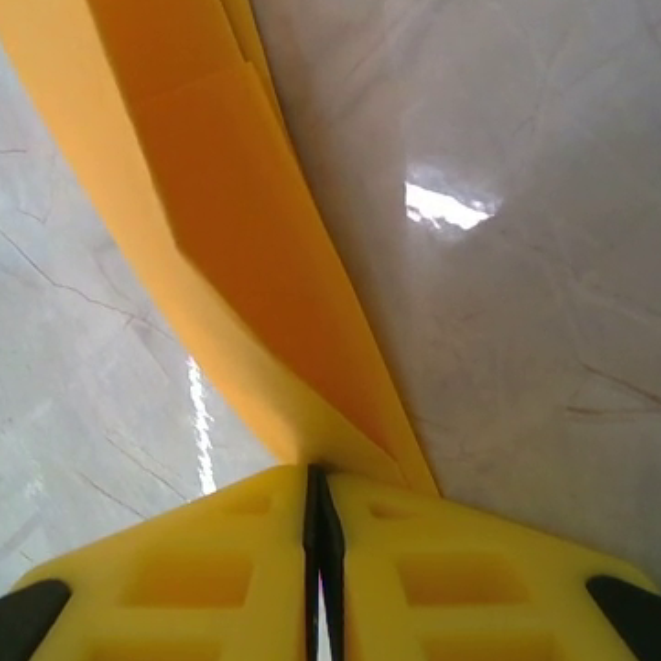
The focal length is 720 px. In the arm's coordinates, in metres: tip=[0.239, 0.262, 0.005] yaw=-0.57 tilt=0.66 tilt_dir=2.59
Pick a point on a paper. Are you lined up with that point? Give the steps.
Paper: pixel (200, 156)
Going straight down, the gripper lands at: (332, 498)
Offset right in the image ≈ -0.011 m
Offset up in the image ≈ 0.047 m
Image right, in the arm's axes = (cos(yaw), sin(yaw)) = (cos(-0.57), sin(-0.57)) = (0.842, -0.540)
Image up, in the arm's axes = (-sin(yaw), cos(yaw)) = (0.540, 0.842)
Move = offset right × image right + offset up × image up = -0.011 × (0.842, -0.540) + 0.047 × (0.540, 0.842) = (0.016, 0.046) m
New position = tip + move = (0.239, 0.262) + (0.016, 0.046) = (0.255, 0.308) m
Length of the move = √(0.016² + 0.046²) = 0.049 m
Lined up (within 0.02 m)? 0.049 ≥ 0.02, so no
